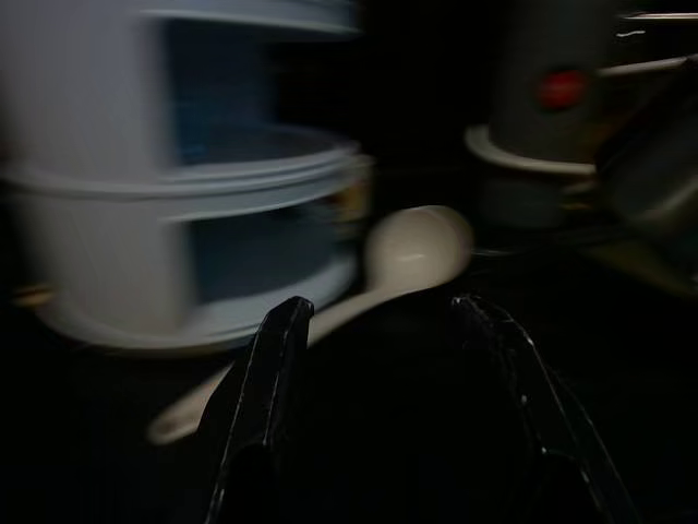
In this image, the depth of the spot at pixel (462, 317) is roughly 10.4 centimeters.
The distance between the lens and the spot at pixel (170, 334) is 27.3 centimeters.
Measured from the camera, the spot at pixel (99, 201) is 23.5 centimeters away.
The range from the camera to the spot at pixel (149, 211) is 24.0 centimeters.
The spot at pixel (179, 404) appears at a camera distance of 25.2 centimeters.
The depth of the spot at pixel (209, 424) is 6.9 centimeters.
